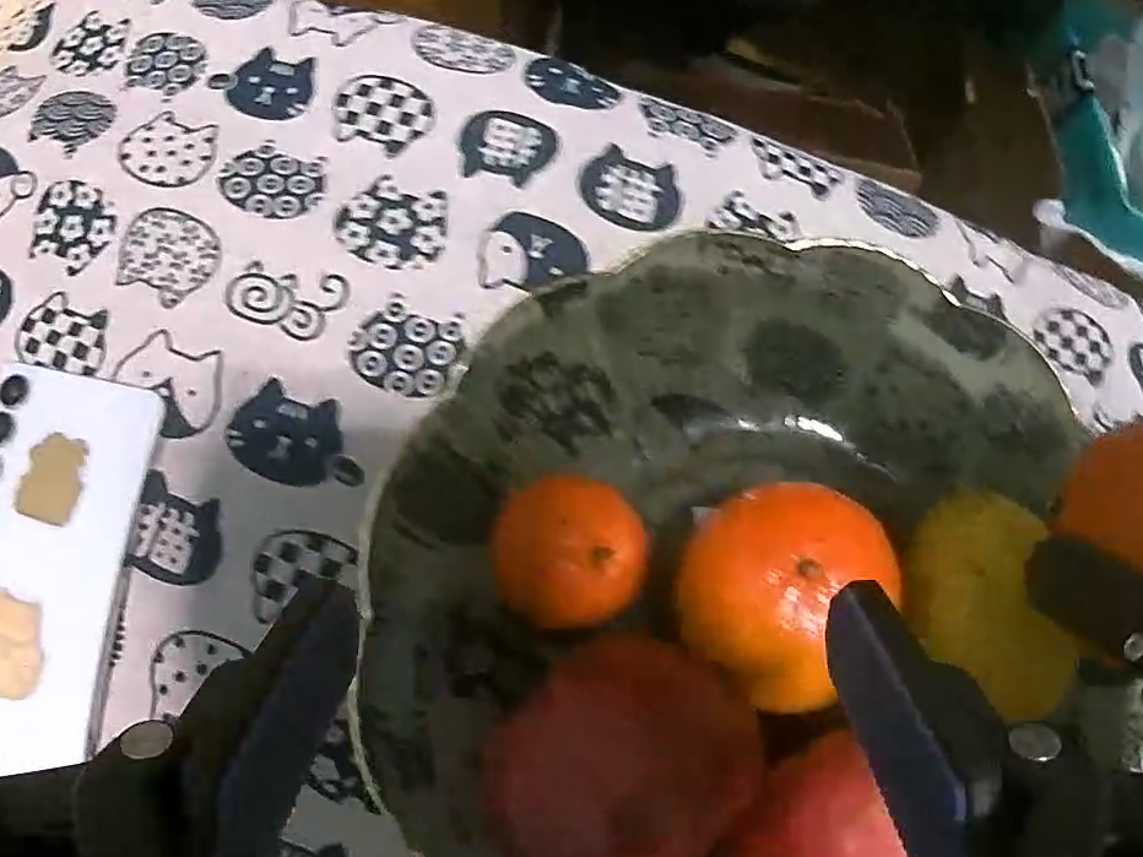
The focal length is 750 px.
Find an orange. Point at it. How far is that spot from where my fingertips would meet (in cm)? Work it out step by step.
Where the fingertips would meet: at (585, 583), depth ≈ 13.1 cm
Orange: at (568, 542), depth ≈ 19.5 cm
Ahead = object depth - fingertip depth = 19.5 - 13.1 = 6.4 cm
Right of the fingertips ≈ -0.5 cm
Down from the fingertips ≈ 0.6 cm
Distance = sqrt(ahead^2 + right^2 + down^2) = sqrt(6.4^2 + (-0.5)^2 + 0.6^2) = 6.4 cm
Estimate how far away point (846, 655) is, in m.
0.096
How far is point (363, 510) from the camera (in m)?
0.229
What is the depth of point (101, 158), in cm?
24.6
